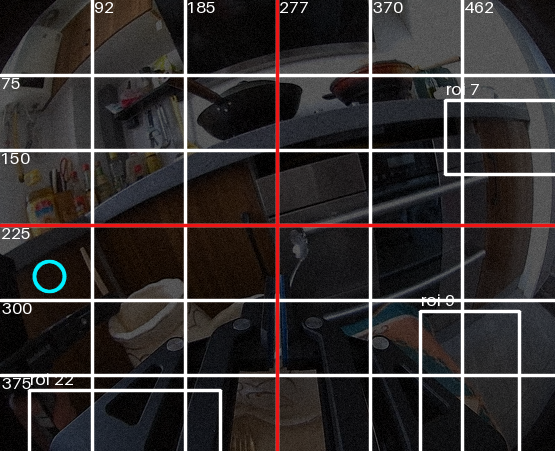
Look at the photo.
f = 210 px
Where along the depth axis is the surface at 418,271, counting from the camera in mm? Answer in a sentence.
I'd say 445 millimetres.
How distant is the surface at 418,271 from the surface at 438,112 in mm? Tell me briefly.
About 381 millimetres, straight-line.
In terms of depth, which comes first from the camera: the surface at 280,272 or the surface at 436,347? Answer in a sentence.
I'd say the surface at 436,347.
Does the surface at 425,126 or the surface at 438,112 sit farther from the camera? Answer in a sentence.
The surface at 425,126 is further away.
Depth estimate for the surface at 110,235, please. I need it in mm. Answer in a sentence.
I'd say 426 millimetres.
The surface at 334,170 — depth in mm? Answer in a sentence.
It's about 379 millimetres away.
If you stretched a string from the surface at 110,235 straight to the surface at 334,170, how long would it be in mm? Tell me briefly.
555 millimetres or so.
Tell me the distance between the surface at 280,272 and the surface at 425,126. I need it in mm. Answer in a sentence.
The distance is about 503 millimetres.
